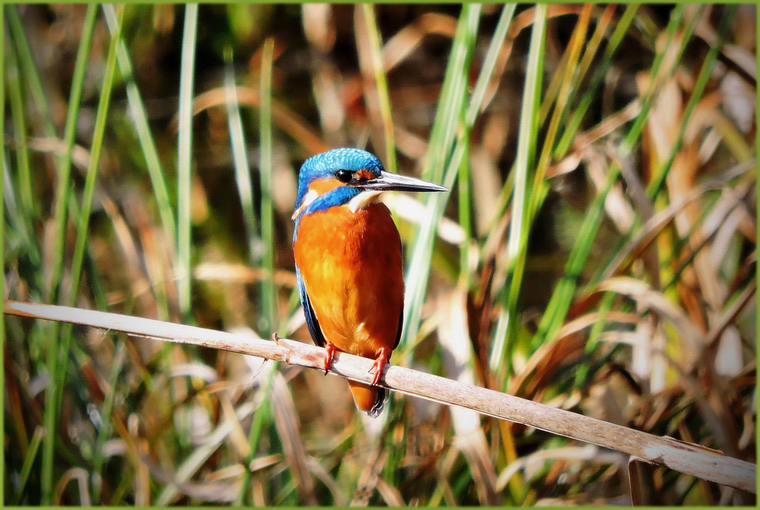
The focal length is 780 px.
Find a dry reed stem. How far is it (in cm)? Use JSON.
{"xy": [429, 391], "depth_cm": 32.7}
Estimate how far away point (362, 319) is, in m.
0.41
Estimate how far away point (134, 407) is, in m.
0.45
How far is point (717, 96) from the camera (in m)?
0.47
